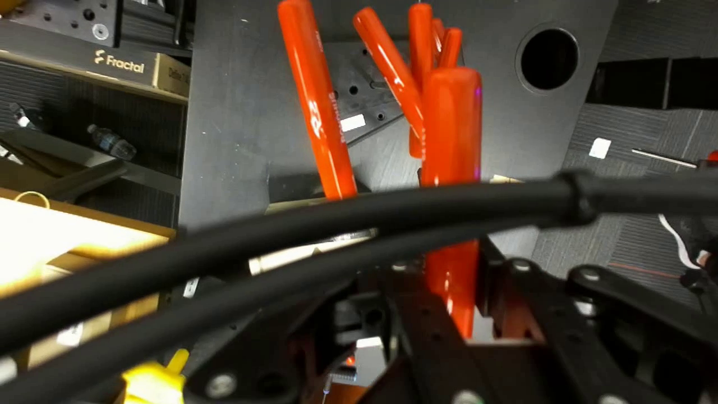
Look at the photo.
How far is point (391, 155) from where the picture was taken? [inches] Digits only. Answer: 22
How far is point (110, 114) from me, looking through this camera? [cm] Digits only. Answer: 129
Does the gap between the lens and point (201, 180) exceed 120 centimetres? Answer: No.
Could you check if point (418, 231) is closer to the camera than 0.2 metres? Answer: Yes.
